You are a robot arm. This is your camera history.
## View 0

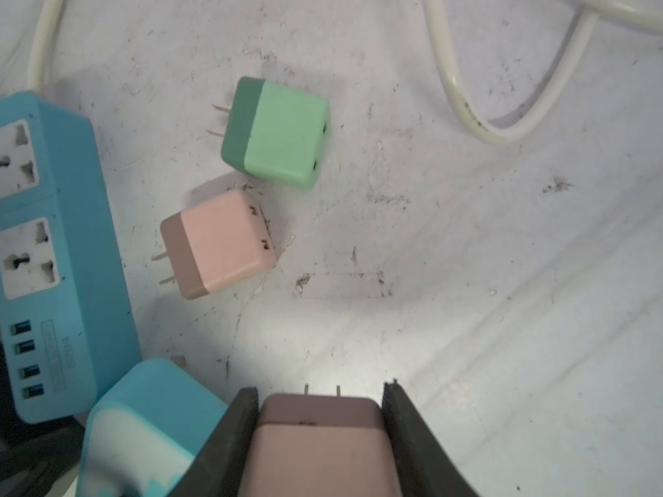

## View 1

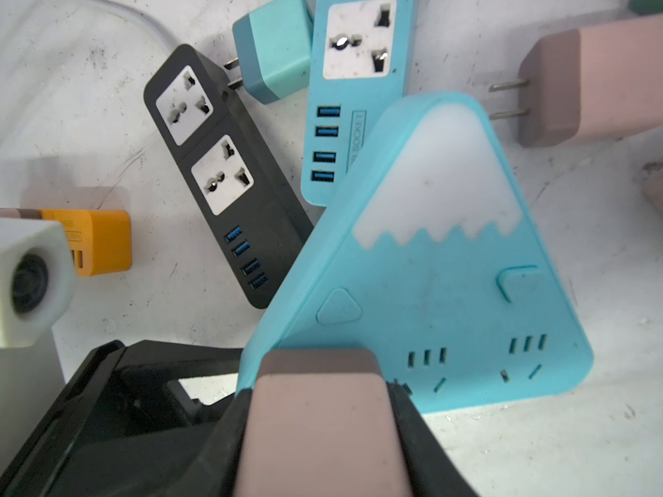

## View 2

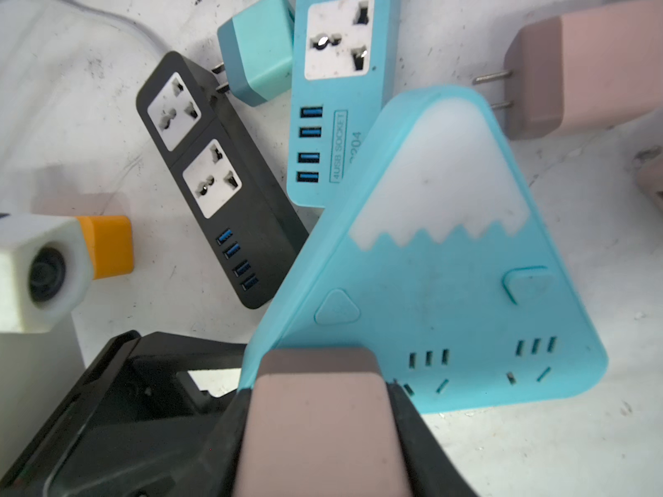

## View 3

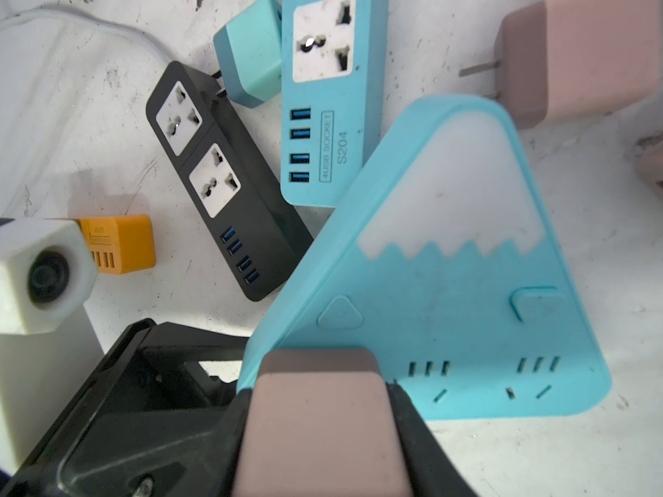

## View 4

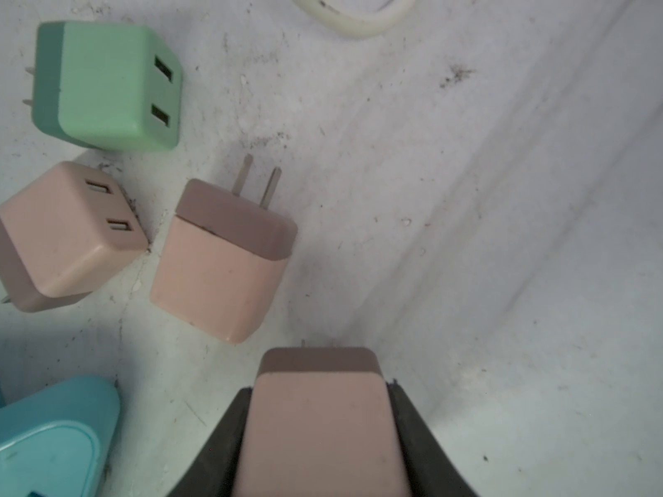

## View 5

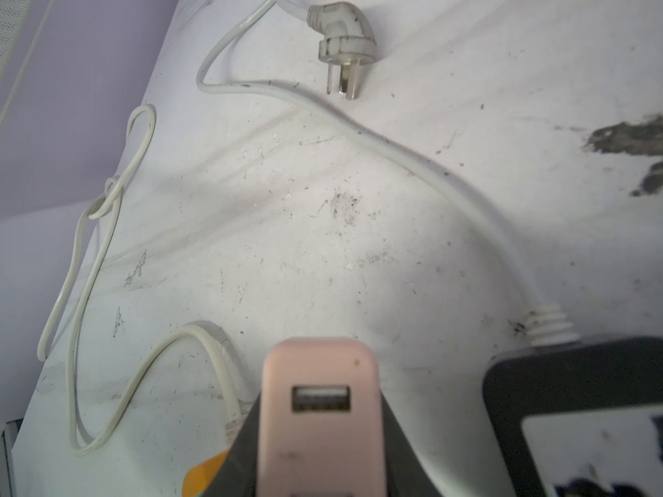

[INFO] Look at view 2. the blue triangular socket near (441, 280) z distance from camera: 96 mm
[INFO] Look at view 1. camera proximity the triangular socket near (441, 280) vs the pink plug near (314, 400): the pink plug
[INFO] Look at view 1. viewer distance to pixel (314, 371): 85 mm
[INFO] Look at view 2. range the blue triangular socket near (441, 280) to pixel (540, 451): 132 mm
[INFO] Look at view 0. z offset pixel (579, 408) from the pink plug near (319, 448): 71 mm
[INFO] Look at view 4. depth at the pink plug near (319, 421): 75 mm
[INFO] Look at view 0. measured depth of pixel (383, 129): 152 mm
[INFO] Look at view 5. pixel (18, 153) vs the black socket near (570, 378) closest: the black socket near (570, 378)
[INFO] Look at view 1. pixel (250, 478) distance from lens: 61 mm
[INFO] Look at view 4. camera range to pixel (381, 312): 119 mm
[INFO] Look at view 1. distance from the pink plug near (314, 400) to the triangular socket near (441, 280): 54 mm
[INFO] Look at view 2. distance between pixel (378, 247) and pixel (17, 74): 415 mm
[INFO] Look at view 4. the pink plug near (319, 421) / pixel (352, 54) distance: 128 mm
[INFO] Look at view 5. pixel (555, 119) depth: 119 mm
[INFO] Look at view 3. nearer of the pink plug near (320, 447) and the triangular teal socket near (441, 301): the pink plug
